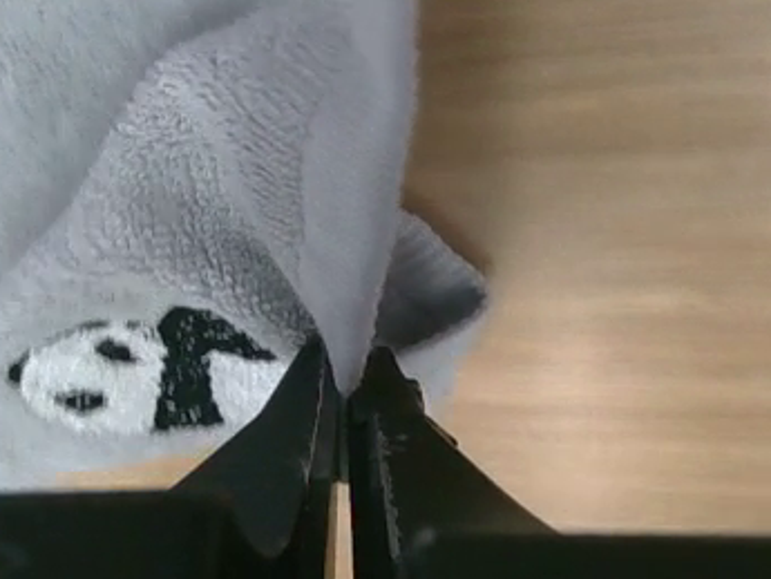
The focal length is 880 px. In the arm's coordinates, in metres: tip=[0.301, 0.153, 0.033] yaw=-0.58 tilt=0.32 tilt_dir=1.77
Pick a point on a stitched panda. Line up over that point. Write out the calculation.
Stitched panda: pixel (188, 369)
Going straight down, the gripper lands at: (365, 309)
Error right in the image ≈ -0.036 m
Error up in the image ≈ -0.022 m
Image right, in the arm's axes = (cos(yaw), sin(yaw)) = (cos(-0.58), sin(-0.58)) = (0.836, -0.548)
Image up, in the arm's axes = (-sin(yaw), cos(yaw)) = (0.548, 0.836)
Move = error right × image right + error up × image up = -0.036 × (0.836, -0.548) + (-0.022) × (0.548, 0.836) = (-0.042, 0.001) m
Goal = tip + move = (0.301, 0.153) + (-0.042, 0.001) = (0.259, 0.154) m
Length of the move = √((-0.042)² + 0.001²) = 0.042 m
Already lined up (within 0.02 m)? 0.042 ≥ 0.02, so no
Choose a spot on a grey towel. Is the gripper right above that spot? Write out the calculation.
Grey towel: pixel (30, 57)
Going straight down, the gripper lands at: (365, 309)
Error right in the image ≈ -0.059 m
Error up in the image ≈ 0.041 m
Image right, in the arm's axes = (cos(yaw), sin(yaw)) = (cos(-0.58), sin(-0.58)) = (0.836, -0.548)
Image up, in the arm's axes = (-sin(yaw), cos(yaw)) = (0.548, 0.836)
Move = error right × image right + error up × image up = -0.059 × (0.836, -0.548) + 0.041 × (0.548, 0.836) = (-0.027, 0.067) m
Goal = tip + move = (0.301, 0.153) + (-0.027, 0.067) = (0.274, 0.220) m
Length of the move = √((-0.027)² + 0.067²) = 0.072 m
Lined up (within 0.02 m)? 0.072 ≥ 0.02, so no
